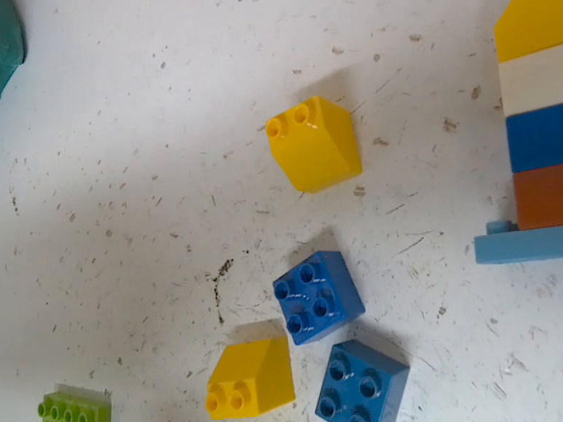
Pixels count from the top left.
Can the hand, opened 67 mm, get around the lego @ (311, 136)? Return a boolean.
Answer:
true
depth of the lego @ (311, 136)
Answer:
223 mm
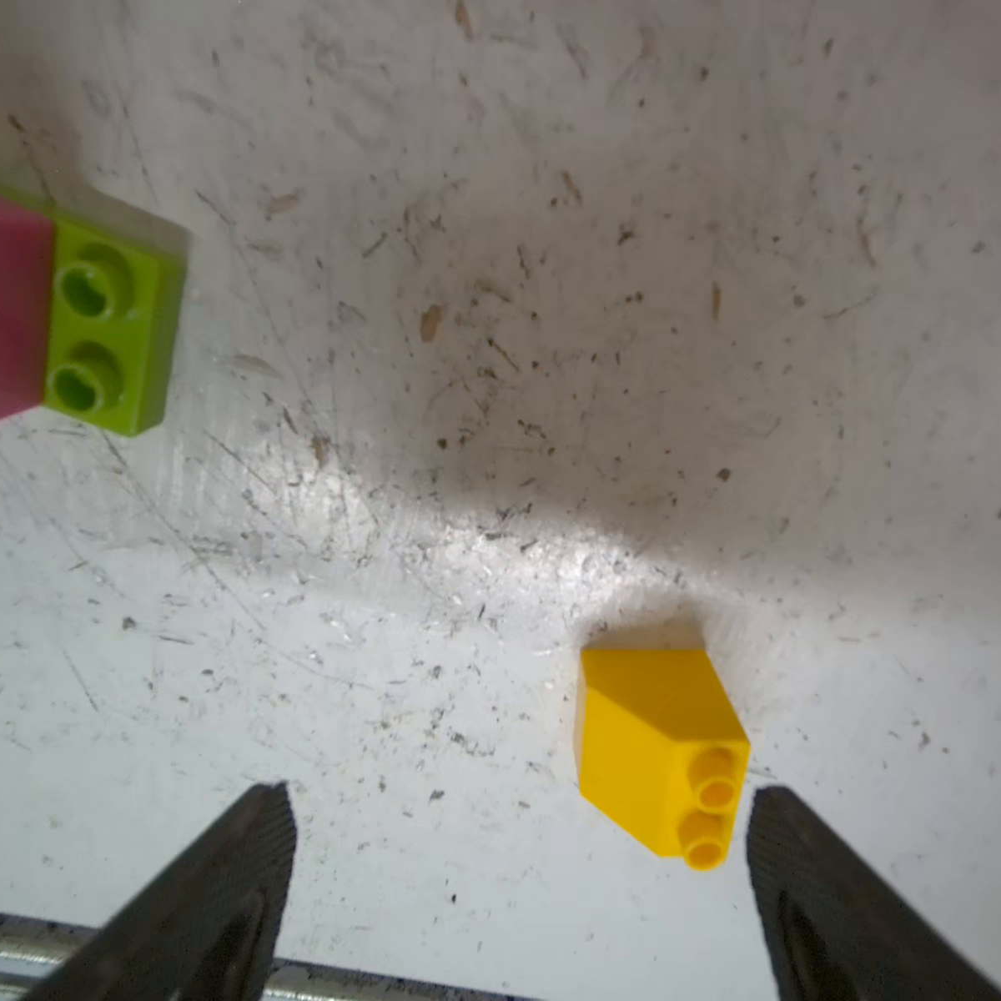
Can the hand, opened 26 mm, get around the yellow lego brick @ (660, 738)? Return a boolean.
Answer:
false
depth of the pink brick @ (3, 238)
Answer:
83 mm
